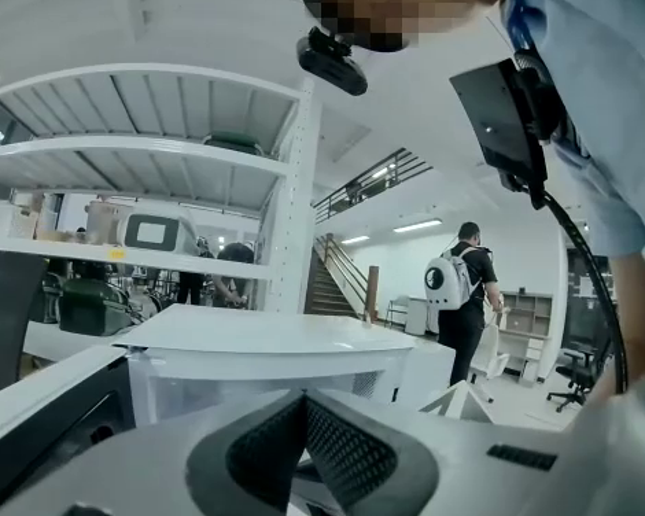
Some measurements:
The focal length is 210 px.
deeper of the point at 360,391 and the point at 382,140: The point at 382,140.
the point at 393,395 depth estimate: 253 mm.
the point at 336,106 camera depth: 1667 mm.
